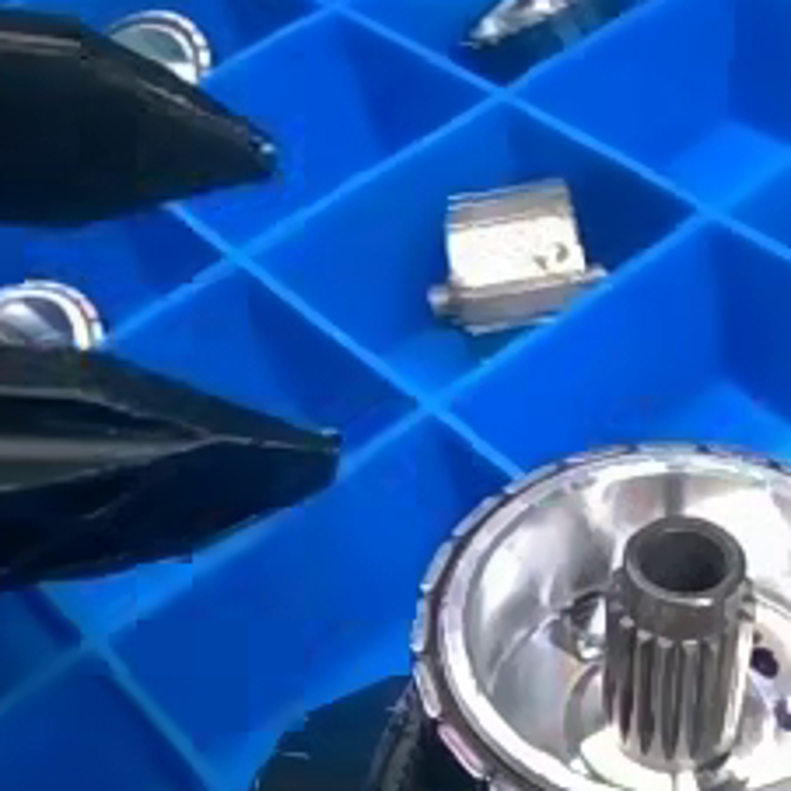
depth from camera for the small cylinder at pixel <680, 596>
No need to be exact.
0.09 meters
